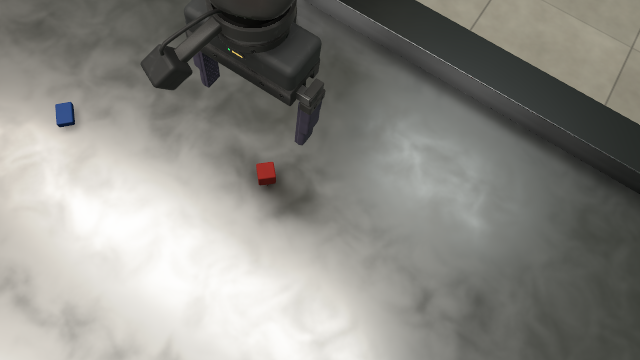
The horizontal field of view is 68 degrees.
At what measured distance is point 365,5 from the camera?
747 mm

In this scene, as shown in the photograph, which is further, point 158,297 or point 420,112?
point 420,112

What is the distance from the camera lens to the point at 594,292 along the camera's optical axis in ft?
2.102

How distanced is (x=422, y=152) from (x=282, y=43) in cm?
37.1

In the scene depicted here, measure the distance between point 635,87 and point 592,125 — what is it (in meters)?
1.515

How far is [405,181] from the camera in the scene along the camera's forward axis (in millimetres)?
679

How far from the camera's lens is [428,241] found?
647mm

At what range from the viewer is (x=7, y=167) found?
2.081ft

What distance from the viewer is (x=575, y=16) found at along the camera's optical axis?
202.7 cm

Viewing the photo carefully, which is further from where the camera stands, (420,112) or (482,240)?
(420,112)

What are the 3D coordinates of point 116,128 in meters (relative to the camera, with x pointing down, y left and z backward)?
(-0.073, 0.287, -0.671)

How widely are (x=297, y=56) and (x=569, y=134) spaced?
1.612 feet

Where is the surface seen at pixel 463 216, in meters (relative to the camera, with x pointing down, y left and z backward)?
(0.051, -0.201, -0.666)

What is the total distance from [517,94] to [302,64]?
0.449 metres

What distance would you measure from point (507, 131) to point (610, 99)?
145.0cm

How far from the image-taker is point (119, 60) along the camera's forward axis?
0.714 meters

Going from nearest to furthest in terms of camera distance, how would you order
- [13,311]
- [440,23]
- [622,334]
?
1. [13,311]
2. [622,334]
3. [440,23]

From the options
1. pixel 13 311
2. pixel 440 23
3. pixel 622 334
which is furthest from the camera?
pixel 440 23

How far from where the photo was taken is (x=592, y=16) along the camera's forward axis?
6.680ft

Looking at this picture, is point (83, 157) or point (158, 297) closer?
point (158, 297)

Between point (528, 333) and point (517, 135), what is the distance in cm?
29.1

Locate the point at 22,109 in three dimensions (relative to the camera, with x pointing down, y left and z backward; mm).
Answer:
(-99, 418, -669)

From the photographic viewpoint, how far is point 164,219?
0.626 m
